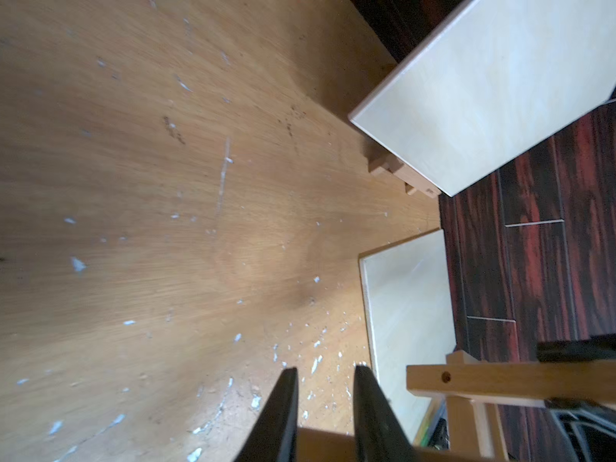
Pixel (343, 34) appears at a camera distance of 38.8 cm.
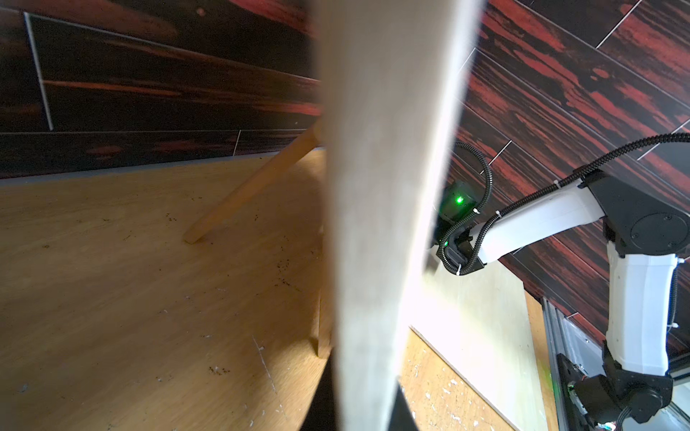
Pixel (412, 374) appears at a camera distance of 33.5 cm.
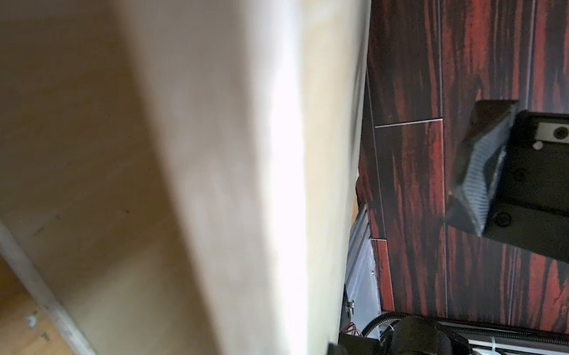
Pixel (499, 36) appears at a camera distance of 39.6 cm.
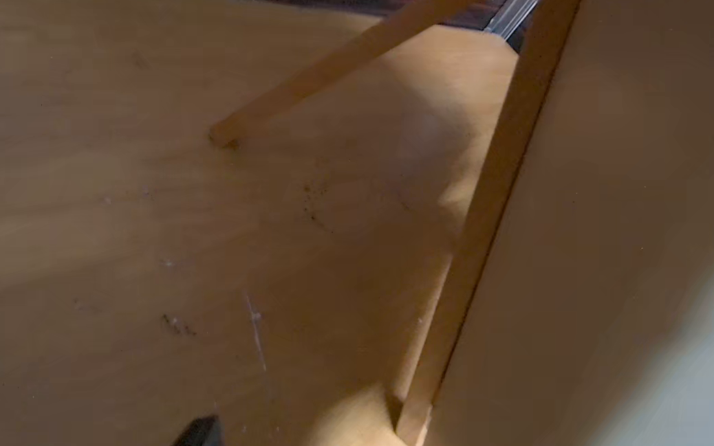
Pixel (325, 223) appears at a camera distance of 33.0 cm.
